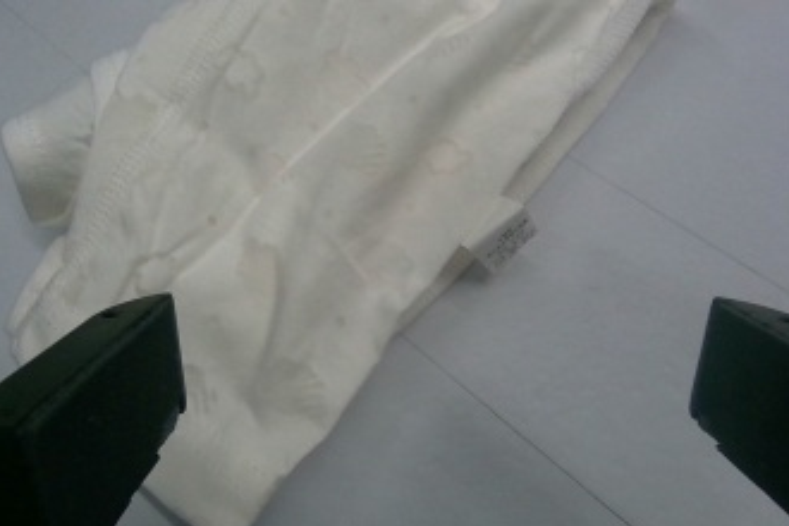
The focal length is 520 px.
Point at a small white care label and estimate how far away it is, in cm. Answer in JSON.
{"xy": [508, 230], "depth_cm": 15.6}
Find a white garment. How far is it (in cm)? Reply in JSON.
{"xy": [276, 161], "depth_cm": 15.7}
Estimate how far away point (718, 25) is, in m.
0.213
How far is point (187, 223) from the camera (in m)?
0.152
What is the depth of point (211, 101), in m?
0.156
